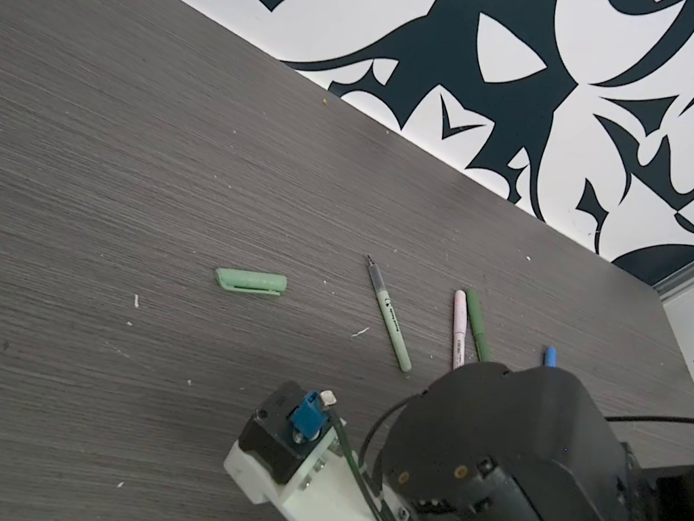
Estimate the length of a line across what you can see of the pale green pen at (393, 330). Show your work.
True span ≈ 12.3 cm
Endpoints: (369, 256), (407, 371)
Span in pixels = sqrt((407 - 369)^2 + (371 - 256)^2) = 121 px
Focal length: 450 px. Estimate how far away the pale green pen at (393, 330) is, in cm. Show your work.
Depth = focal length * true span / span in pixels = 450 * 12.3 / 121 = 45.7 cm
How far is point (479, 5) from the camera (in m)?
0.563
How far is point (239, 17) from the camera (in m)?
0.565
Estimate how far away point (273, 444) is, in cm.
20.4
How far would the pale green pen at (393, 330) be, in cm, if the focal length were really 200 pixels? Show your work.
Depth = focal length * true span / span in pixels = 200 * 12.3 / 121 = 20.3 cm
